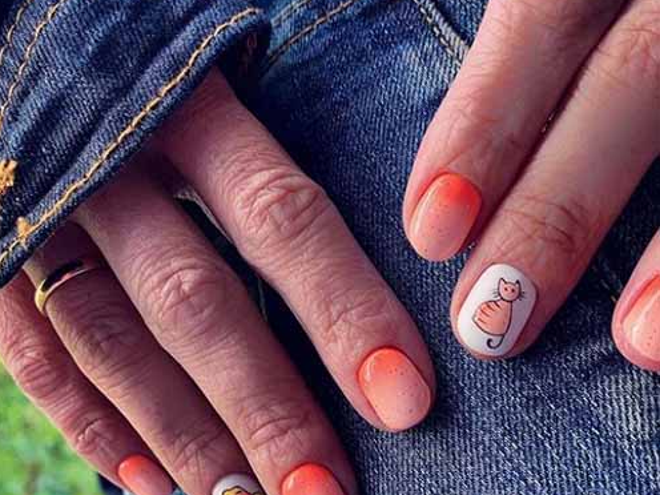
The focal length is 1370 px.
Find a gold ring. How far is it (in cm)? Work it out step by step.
Location: (64, 278)
Endpoints: (35, 298), (100, 258)
Size in pixels = sqrt((100 - 35)^2 + (298 - 258)^2) = 76 px
Physical size ≈ 1.6 cm
Depth = focal length * physical size / size in pixels = 1370 * 1.6 / 76 = 28.8 cm
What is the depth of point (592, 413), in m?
0.24
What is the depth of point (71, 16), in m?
0.27
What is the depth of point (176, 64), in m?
0.27
